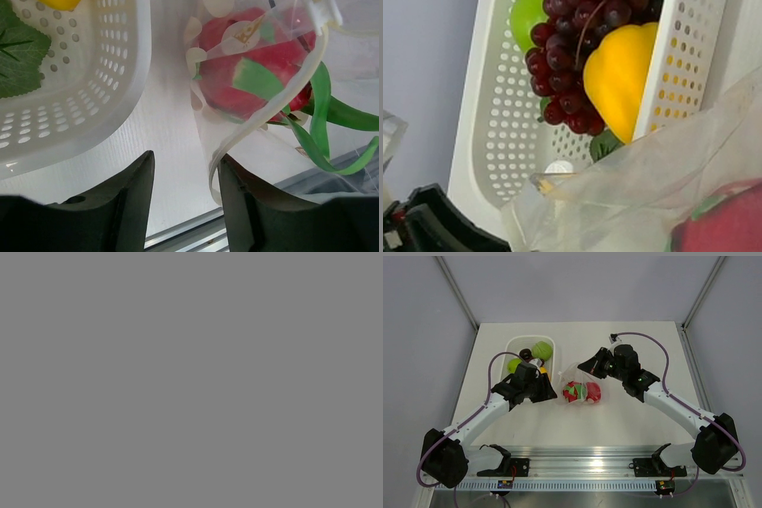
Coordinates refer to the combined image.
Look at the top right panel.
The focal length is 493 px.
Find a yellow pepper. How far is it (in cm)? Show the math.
Pixel: (622, 70)
Endpoints: (604, 122), (625, 25)
Apparent span = √((625 - 604)² + (122 - 25)²) = 99 px
True span ≈ 7.3 cm
Depth = focal length × true span / apparent span = 493 × 7.3 / 99 = 36.4 cm
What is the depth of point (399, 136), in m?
0.277
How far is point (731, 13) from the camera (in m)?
0.366
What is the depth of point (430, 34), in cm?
72.4
